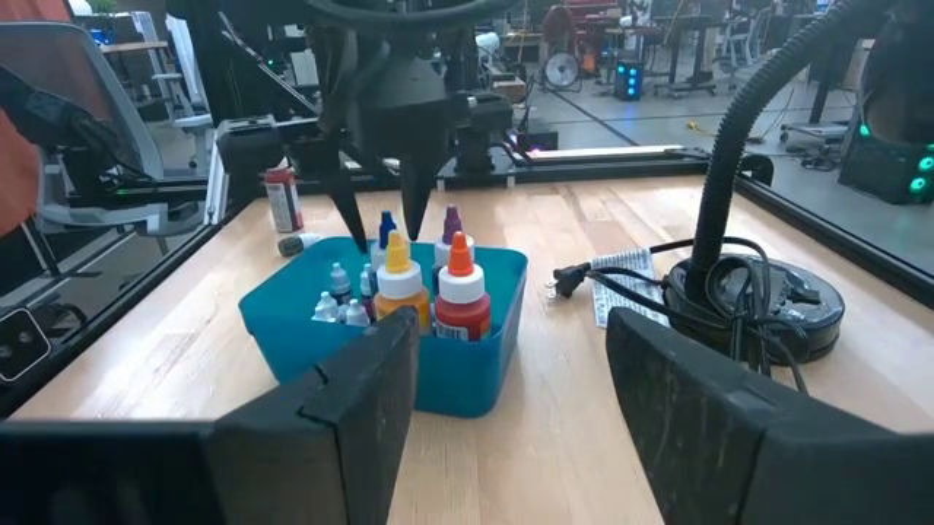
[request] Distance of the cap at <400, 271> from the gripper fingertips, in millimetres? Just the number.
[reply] 183
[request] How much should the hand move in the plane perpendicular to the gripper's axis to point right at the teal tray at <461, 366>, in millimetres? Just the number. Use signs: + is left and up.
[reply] [16, -98]
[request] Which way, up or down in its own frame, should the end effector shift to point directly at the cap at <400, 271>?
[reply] down
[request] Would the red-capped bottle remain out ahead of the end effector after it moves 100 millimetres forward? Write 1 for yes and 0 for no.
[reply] 1
